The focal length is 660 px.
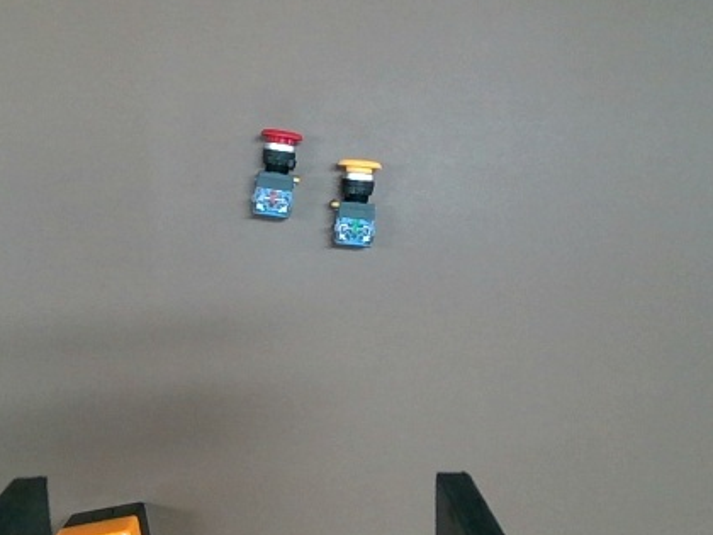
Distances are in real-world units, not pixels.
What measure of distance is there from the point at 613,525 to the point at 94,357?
515 mm

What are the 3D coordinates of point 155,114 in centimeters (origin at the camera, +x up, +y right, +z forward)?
(14.1, -18.5, 58.6)

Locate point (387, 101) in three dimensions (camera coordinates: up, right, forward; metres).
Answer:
(0.154, 0.028, 0.609)

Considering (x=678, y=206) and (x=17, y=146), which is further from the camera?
(x=678, y=206)

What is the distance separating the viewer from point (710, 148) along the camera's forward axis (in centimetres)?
64.5

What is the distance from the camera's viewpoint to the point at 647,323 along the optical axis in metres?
0.65

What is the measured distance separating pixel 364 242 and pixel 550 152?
197 millimetres

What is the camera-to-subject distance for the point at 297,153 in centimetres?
60.3

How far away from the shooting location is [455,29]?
24.11 inches

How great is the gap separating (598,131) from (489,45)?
0.425 feet

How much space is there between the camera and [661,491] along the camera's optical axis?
658 mm

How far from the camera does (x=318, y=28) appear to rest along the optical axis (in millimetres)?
598

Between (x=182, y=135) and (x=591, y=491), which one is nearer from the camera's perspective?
(x=182, y=135)

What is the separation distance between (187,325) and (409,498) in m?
0.27

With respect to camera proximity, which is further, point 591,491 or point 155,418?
point 591,491

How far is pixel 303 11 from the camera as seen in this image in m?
0.60

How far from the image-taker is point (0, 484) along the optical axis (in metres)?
0.59

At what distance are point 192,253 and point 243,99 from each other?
5.92 inches

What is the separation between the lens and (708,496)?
0.66 metres

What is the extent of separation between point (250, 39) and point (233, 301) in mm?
242

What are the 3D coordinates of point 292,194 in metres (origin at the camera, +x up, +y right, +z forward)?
(0.068, -0.060, 0.604)
